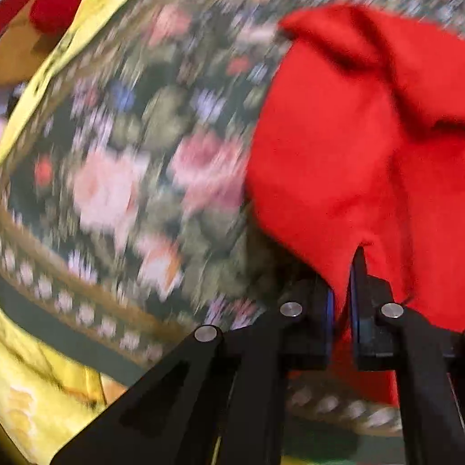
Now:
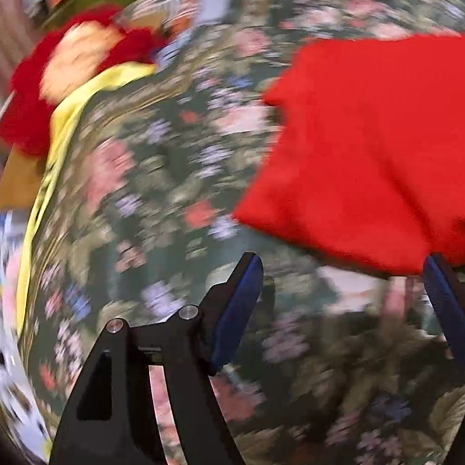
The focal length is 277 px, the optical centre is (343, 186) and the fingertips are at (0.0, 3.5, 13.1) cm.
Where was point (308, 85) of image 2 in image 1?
[328, 21]
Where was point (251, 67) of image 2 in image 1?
[259, 8]
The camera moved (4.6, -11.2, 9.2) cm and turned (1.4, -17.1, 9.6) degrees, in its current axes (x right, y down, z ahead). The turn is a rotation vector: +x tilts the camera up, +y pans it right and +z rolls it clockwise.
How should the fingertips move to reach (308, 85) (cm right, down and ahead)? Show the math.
Same point in image 1: (328, 21)
Lens distortion: too large to triangulate
Depth ~ 19.0 cm
Right of the camera ~ -2.5 cm
Down from the camera ~ -7.3 cm
Offset = (right, down, depth) - fingertips = (-2.5, -7.3, 19.0) - (0.0, 3.5, 13.1) = (-2.5, -10.8, 5.9) cm
Would the fingertips close on that exact spot? no
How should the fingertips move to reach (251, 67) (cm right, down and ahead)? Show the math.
Same point in image 1: (259, 8)
Lens distortion: too large to triangulate
Depth ~ 29.8 cm
Right of the camera ~ -11.1 cm
Down from the camera ~ -14.4 cm
Offset = (right, down, depth) - fingertips = (-11.1, -14.4, 29.8) - (0.0, 3.5, 13.1) = (-11.1, -17.9, 16.7) cm
Would the fingertips close on that exact spot? no
